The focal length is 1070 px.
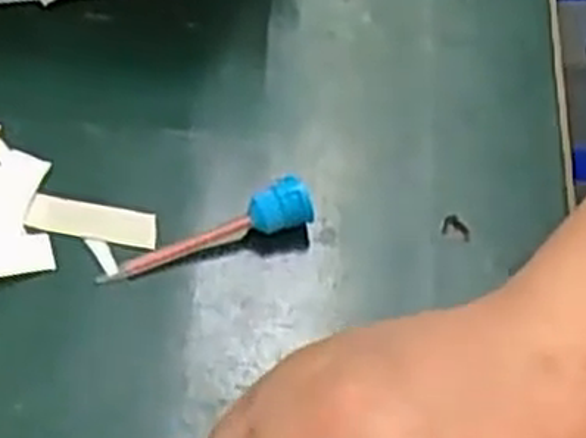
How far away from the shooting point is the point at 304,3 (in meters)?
0.46

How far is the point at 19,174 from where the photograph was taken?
1.250 ft

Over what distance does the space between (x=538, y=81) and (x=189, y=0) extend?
5.69 inches

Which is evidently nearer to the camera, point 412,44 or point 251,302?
point 251,302

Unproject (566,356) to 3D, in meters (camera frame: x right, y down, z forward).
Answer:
(0.068, 0.035, 0.267)

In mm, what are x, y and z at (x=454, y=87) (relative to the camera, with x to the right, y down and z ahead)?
(63, -51, 430)

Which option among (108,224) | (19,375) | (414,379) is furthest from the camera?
(108,224)

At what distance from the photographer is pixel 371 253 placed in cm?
37.5

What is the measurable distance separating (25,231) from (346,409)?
0.544 ft

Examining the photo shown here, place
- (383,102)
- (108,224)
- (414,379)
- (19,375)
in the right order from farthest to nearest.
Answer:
(383,102) > (108,224) > (19,375) > (414,379)

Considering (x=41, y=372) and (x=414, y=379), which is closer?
(x=414, y=379)

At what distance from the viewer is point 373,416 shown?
24.1cm

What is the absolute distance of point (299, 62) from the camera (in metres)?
0.44

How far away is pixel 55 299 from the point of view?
35.4 centimetres

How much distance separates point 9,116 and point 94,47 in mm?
53

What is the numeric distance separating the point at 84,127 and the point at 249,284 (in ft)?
0.30

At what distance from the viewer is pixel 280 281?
0.37 metres

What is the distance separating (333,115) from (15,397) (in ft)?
0.55

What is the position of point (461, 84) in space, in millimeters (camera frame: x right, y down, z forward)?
(66, -52, 430)

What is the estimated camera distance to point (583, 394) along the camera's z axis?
0.865ft

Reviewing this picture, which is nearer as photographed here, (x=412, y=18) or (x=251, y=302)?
(x=251, y=302)

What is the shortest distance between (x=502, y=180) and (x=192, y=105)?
0.12 metres

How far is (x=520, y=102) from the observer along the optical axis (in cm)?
42.4
